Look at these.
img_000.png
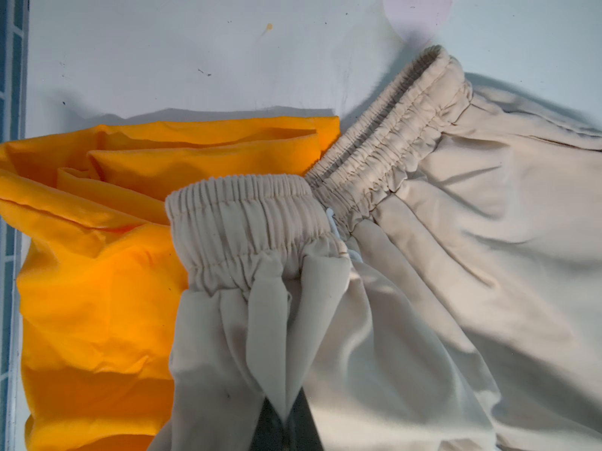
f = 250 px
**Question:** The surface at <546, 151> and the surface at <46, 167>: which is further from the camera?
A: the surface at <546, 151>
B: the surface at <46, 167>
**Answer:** A

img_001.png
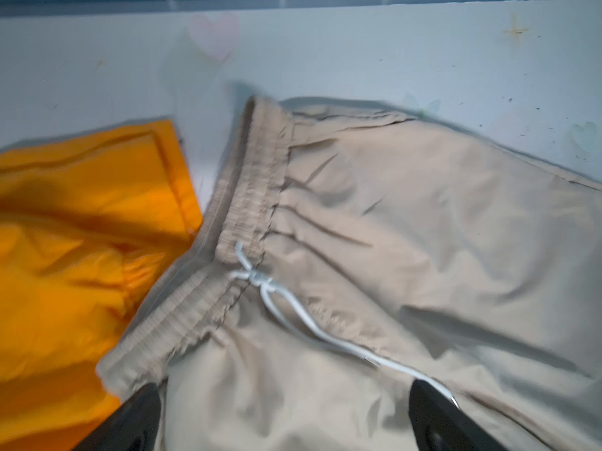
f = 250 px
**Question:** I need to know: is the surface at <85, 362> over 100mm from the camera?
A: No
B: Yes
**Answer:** B

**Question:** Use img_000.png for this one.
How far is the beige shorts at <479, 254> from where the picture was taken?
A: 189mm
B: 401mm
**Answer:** A

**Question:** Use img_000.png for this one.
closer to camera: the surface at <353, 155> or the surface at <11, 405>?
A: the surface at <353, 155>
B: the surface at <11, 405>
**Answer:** A

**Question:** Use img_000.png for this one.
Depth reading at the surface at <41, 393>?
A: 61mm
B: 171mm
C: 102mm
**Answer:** B

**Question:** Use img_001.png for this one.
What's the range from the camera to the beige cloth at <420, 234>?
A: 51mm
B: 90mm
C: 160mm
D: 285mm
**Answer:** D

